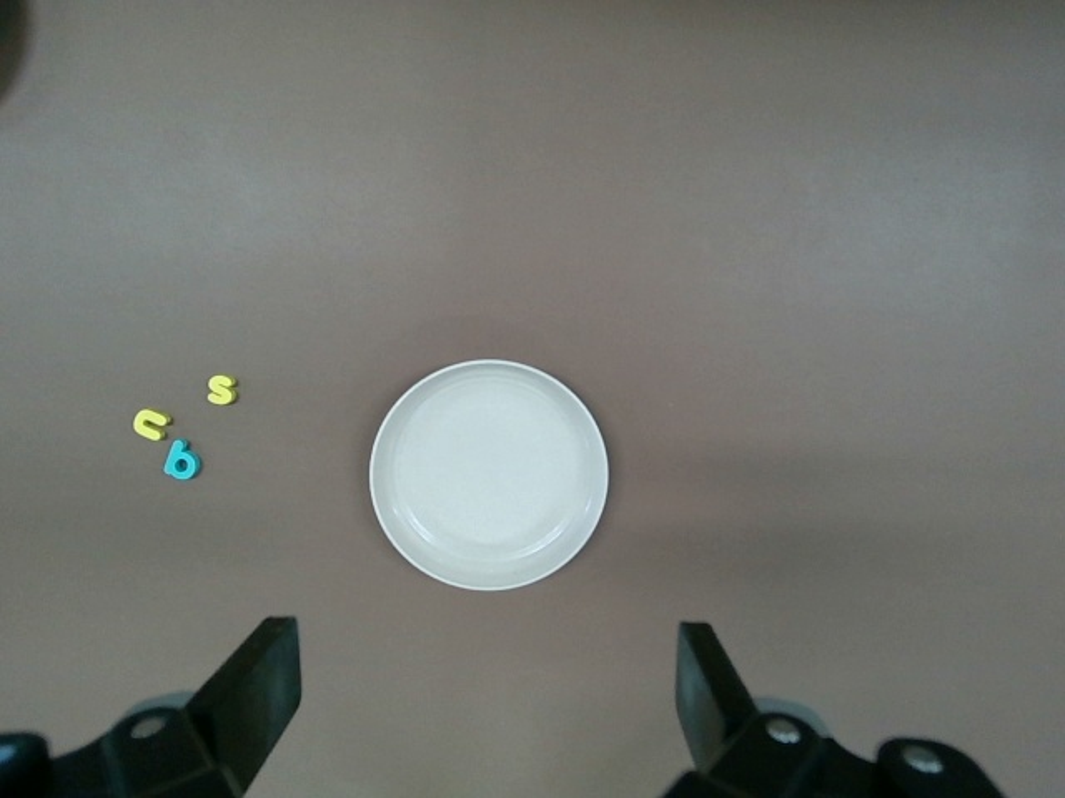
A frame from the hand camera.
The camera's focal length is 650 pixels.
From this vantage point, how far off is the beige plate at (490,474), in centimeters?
55.7
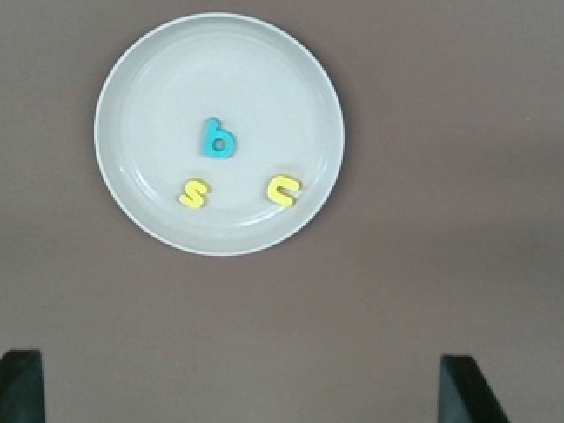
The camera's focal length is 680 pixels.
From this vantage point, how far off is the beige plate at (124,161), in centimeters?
55.5
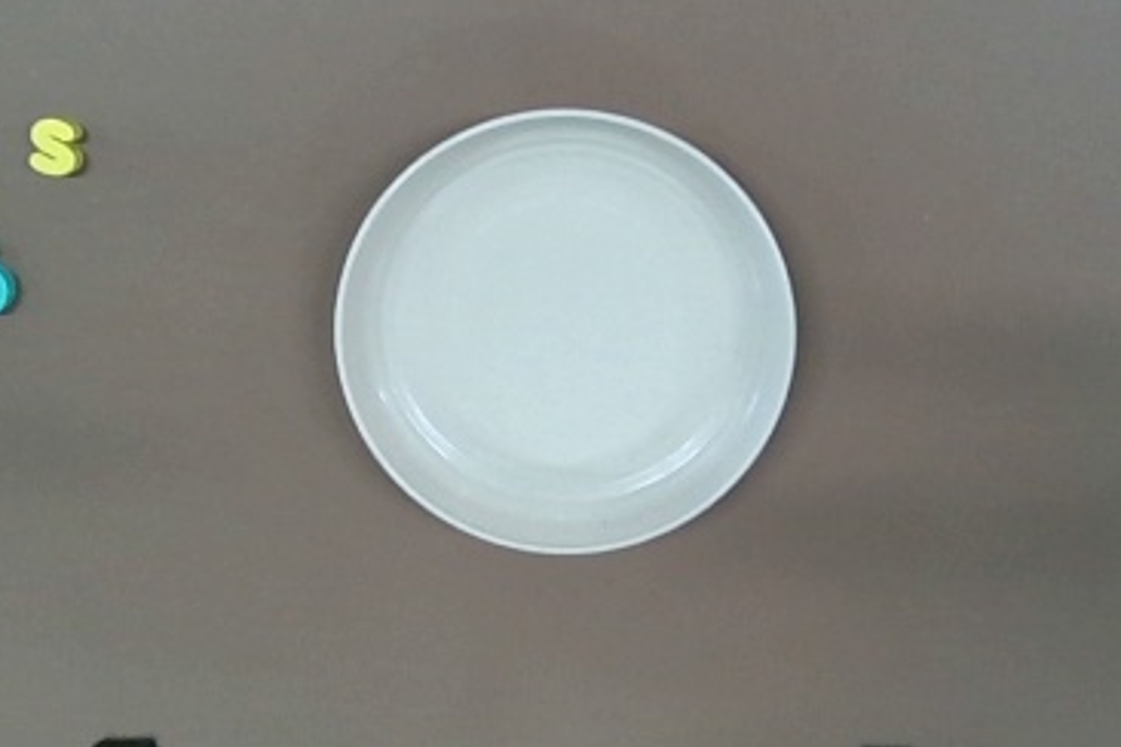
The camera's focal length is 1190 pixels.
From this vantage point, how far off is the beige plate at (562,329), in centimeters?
53.2
